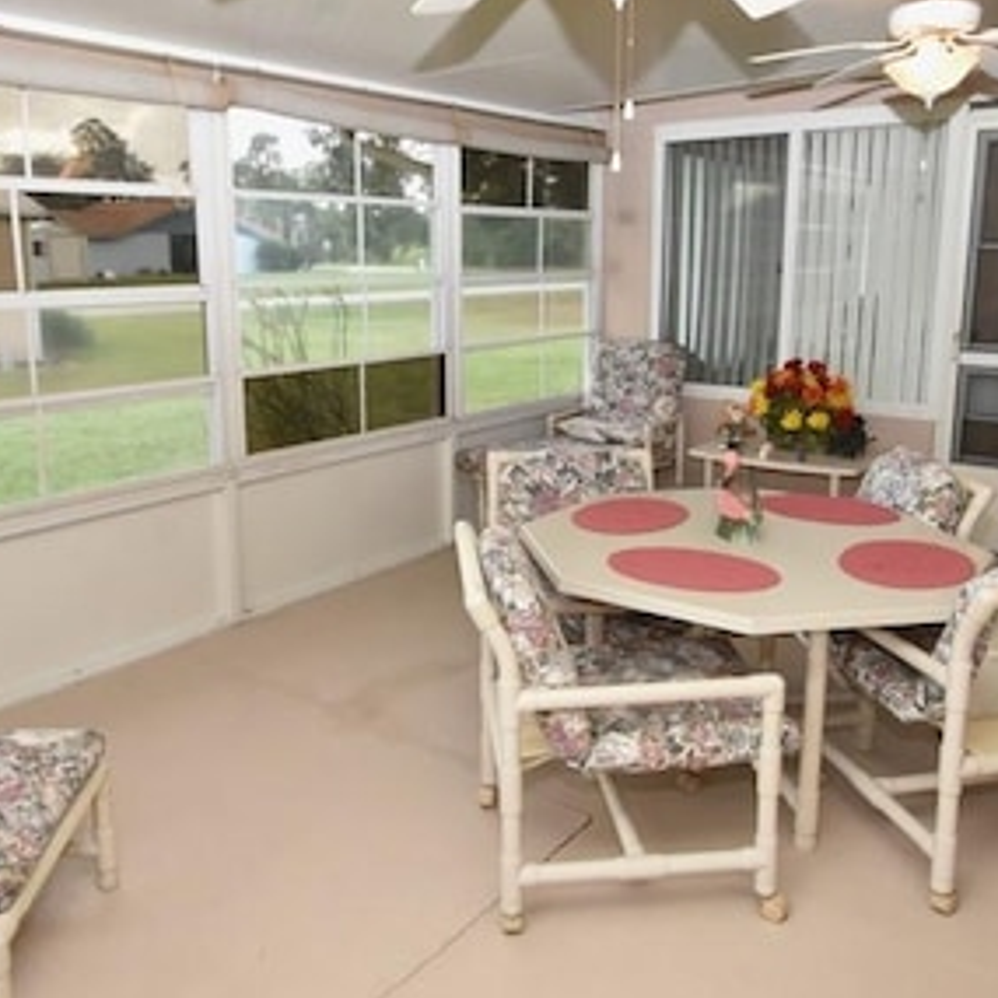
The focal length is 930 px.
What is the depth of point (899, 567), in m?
2.451
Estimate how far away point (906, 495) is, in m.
2.997
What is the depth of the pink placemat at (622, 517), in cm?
288.4
